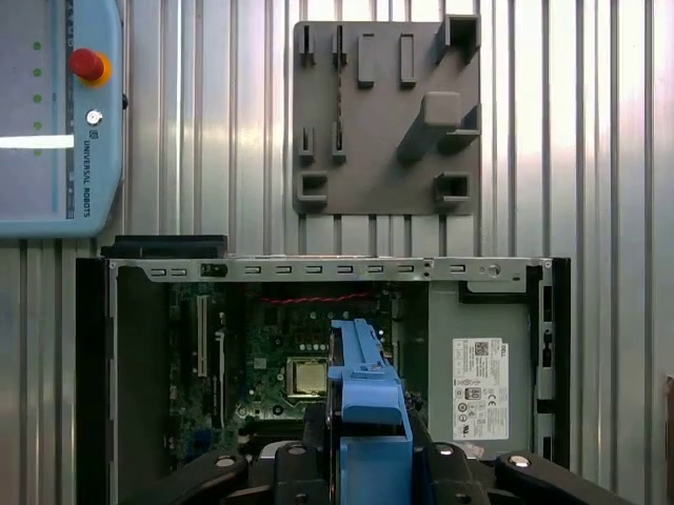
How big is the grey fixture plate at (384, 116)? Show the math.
Physical span ≈ 21.4 cm
Opposite edges: (387, 22), (387, 214)
Span in pixels = 214 − 22 = 192 px
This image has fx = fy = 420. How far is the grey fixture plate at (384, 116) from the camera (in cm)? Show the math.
Depth = focal length × physical span / span in pixels = 420 × 21.4 / 192 = 46.8 cm
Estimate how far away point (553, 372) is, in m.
0.305
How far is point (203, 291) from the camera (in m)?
0.454
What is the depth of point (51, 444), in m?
0.472
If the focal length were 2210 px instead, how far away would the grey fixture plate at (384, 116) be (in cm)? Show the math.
Depth = focal length × physical span / span in pixels = 2210 × 21.4 / 192 = 246.3 cm
